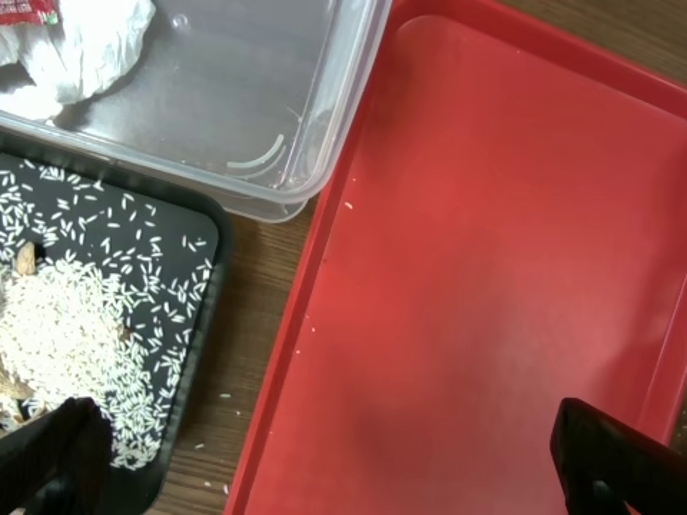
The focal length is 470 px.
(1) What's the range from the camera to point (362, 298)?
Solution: 0.304 m
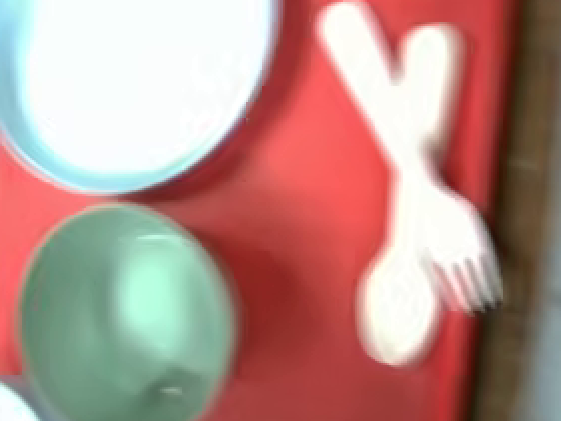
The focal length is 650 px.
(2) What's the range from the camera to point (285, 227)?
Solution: 0.336 m
